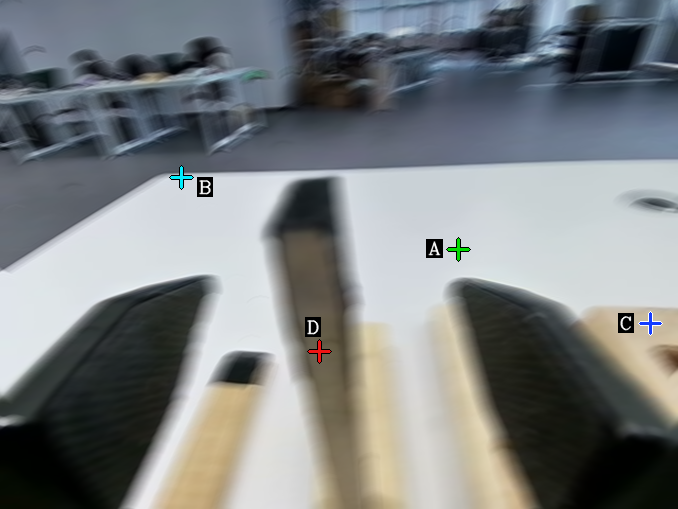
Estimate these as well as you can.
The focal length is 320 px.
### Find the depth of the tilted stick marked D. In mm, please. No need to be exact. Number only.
63

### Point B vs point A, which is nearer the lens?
point A

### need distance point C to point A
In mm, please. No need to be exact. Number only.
150

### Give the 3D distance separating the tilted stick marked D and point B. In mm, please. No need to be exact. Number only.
587

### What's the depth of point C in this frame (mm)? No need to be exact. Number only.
181

